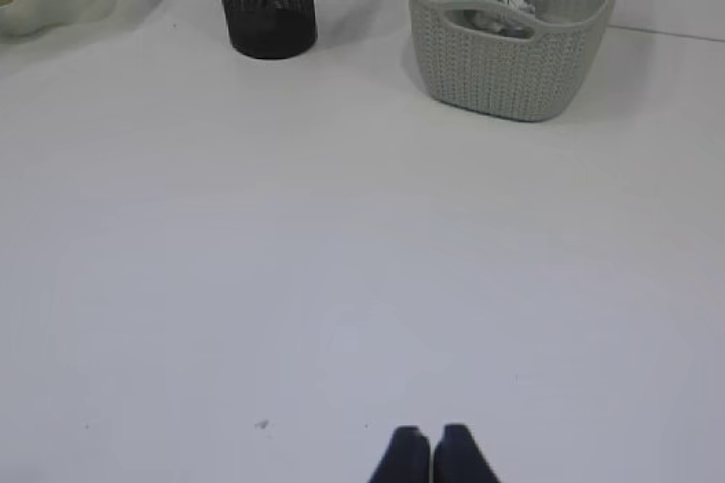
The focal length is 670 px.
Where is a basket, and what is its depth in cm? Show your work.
Position in the image: (523, 79)
Edge pixels: (418, 60), (592, 60)
Apparent size = 592 − 418 = 174 px
Actual size ≈ 13.7 cm
Depth = focal length × actual size ÷ apparent size = 670 × 13.7 ÷ 174 = 52.8 cm
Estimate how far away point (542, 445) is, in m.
0.366
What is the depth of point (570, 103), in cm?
57.7
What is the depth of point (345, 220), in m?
0.475
